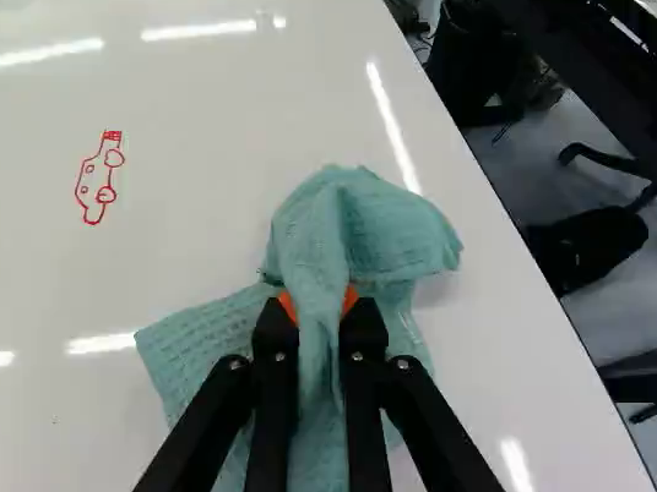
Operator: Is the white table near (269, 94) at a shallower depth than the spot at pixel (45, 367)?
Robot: no
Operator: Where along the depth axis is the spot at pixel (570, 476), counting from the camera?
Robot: approximately 0.172m
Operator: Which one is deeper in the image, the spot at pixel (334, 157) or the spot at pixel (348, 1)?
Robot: the spot at pixel (348, 1)
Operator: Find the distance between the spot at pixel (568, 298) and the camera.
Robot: approximately 1.034m
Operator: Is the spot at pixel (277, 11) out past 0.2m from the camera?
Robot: yes
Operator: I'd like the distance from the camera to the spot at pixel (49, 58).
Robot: approximately 0.325m
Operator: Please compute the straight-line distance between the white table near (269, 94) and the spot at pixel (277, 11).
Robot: approximately 0.166m
